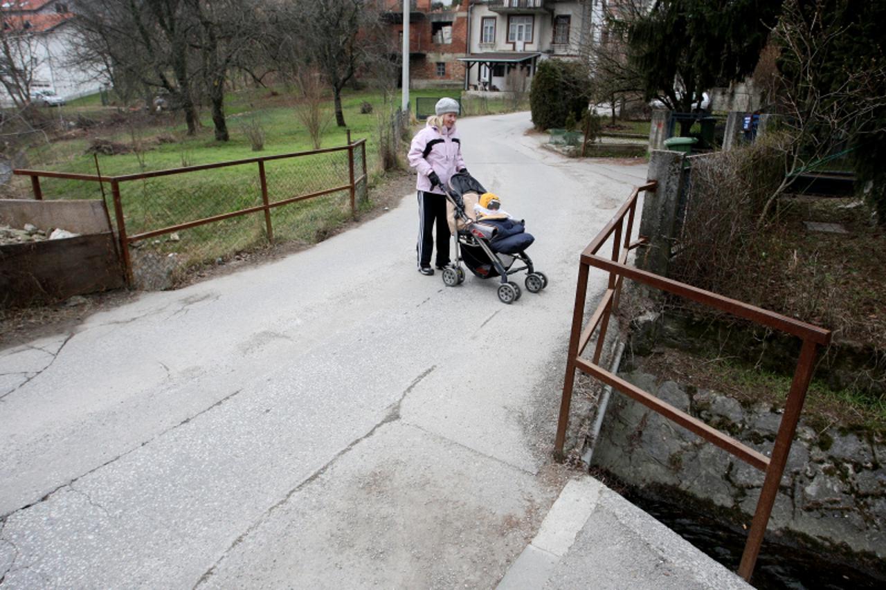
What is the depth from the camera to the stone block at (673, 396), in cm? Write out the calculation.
Edges: (657, 387), (689, 407)
Physical size across the view ≈ 36.1 cm
Size in the image = √((689 - 657)² + (407 - 387)²) = 38 px
Focal length ≈ 580 px
Distance = focal length · physical size / size in the image = 580 · 36.1 / 38 = 551.0 cm
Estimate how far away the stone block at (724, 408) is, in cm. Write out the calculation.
Edges: (711, 401), (744, 416)
Physical size across the view ≈ 34.6 cm
Size in the image = √((744 - 711)² + (416 - 401)²) = 36 px
Distance = focal length · physical size / size in the image = 580 · 34.6 / 36 = 557.4 cm
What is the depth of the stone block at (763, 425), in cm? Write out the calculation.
Edges: (749, 418), (779, 426)
Physical size across the view ≈ 28.2 cm
Size in the image = √((779 - 749)² + (426 - 418)²) = 31 px
Distance = focal length · physical size / size in the image = 580 · 28.2 / 31 = 527.6 cm
